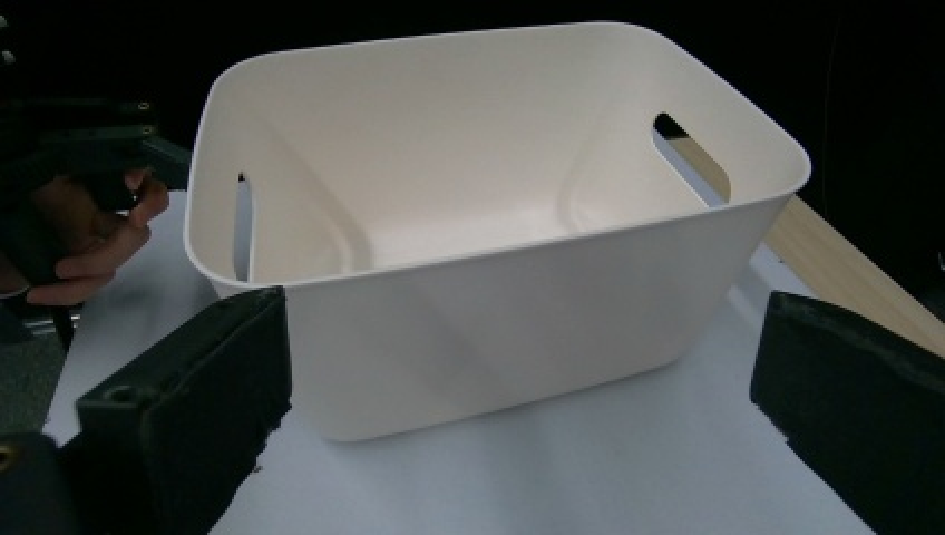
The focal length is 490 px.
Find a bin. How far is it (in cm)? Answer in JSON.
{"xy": [469, 201], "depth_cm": 38.7}
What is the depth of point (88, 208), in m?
0.28
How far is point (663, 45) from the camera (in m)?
0.31
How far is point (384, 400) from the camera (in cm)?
23.4
